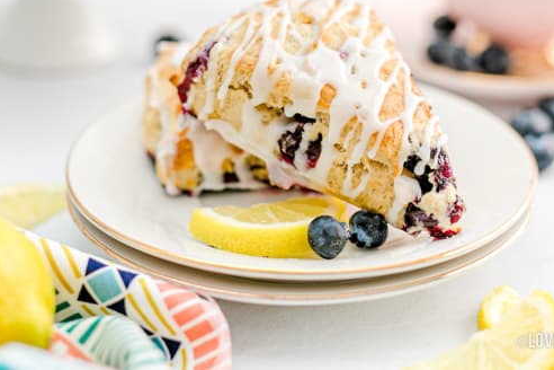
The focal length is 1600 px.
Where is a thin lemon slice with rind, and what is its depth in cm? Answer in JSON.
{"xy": [264, 226], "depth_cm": 52.8}
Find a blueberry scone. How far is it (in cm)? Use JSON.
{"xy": [327, 108], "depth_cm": 54.2}
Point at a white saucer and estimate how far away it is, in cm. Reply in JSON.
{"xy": [164, 219], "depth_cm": 55.4}
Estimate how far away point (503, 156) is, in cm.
58.8
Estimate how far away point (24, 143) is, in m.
0.68
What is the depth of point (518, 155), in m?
0.59
